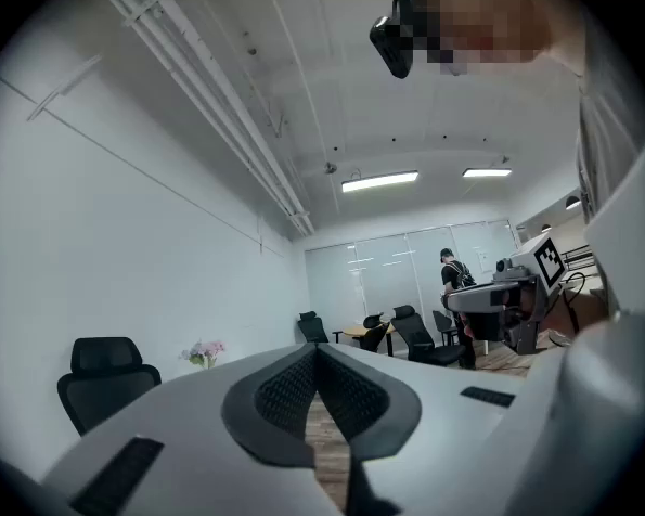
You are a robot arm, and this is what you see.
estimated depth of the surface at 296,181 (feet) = 8.7
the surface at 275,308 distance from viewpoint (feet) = 7.5
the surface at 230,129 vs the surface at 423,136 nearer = surface at 230,129
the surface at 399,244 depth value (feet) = 10.4
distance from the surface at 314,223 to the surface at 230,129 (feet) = 8.5
